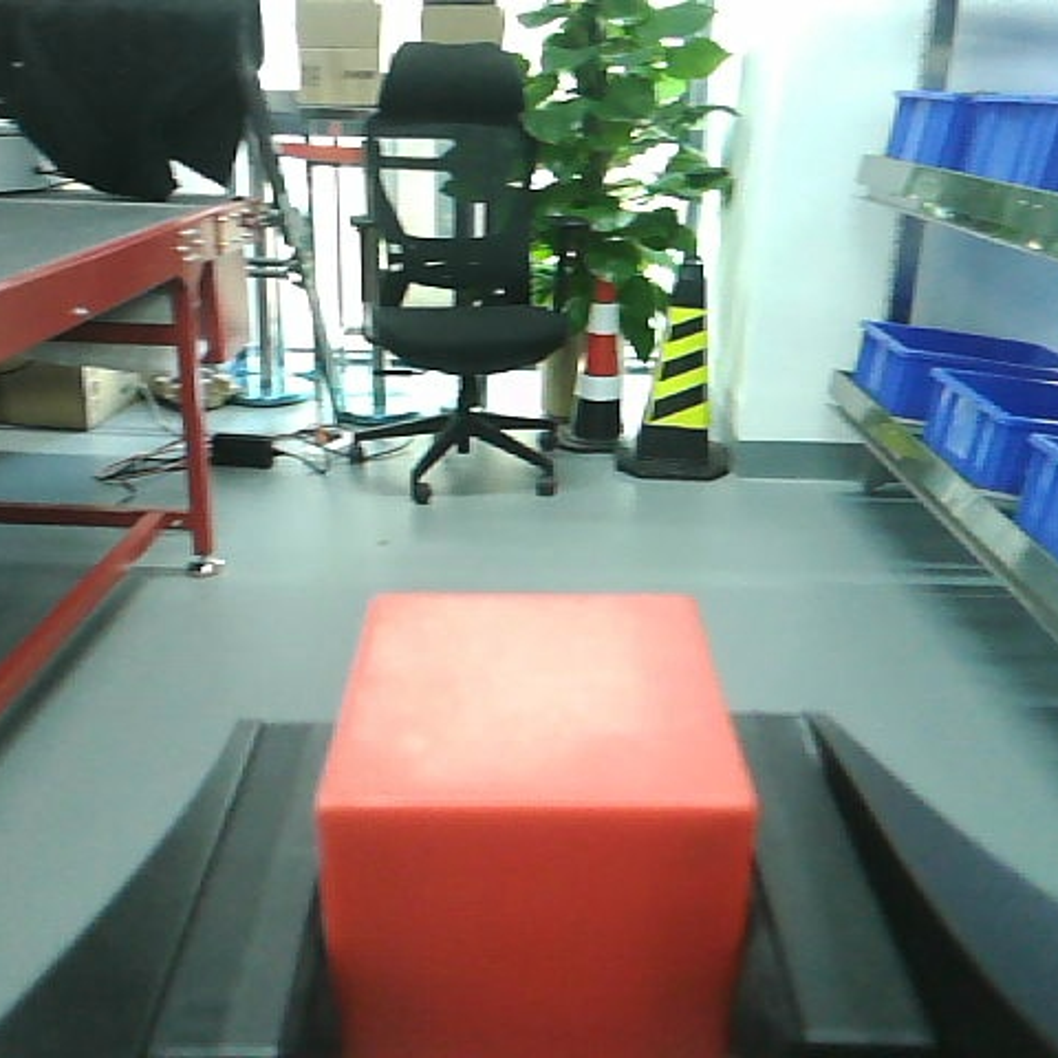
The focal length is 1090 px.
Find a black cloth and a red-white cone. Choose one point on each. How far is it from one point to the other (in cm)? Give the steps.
Black cloth: pixel (124, 91), depth: about 241.1 cm
Red-white cone: pixel (600, 364), depth: about 332.4 cm
Offset across the image: about 121.8 cm
Depth offset = 332.4 - 241.1 = 91.3 cm
Straight-line distance = sqrt(offset across the image^2 + depth offset^2) = sqrt(121.8^2 + 91.3^2) = 152.2 cm
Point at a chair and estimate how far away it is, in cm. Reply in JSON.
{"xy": [463, 289], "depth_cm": 322.9}
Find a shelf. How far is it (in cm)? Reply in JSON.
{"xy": [1003, 563], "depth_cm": 179.8}
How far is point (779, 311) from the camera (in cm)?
295.9
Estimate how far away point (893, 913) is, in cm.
8.0
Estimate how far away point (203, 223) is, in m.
2.40
